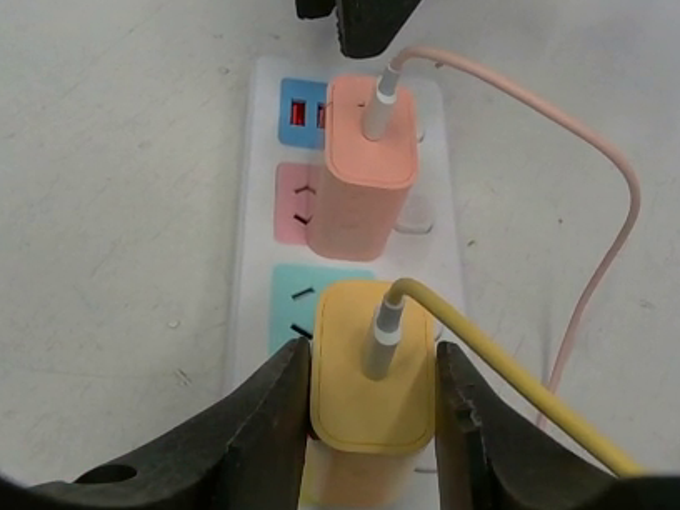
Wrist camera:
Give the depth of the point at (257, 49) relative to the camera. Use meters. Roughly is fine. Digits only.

0.31

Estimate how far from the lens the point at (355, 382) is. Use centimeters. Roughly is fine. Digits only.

14

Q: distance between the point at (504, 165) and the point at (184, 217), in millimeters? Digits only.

144

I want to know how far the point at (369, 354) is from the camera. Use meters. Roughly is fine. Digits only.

0.14

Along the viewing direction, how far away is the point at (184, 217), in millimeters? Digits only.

253

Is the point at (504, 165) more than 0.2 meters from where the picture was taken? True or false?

true

